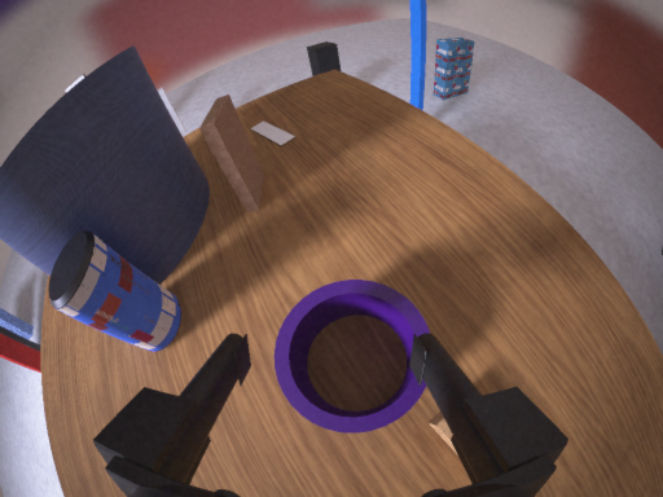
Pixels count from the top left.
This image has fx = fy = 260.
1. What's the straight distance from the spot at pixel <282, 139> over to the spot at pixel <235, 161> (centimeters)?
About 14 centimeters
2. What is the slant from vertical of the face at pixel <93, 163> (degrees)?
About 0 degrees
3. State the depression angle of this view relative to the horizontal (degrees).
About 57 degrees
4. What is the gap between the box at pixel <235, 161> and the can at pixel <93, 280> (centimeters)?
About 12 centimeters
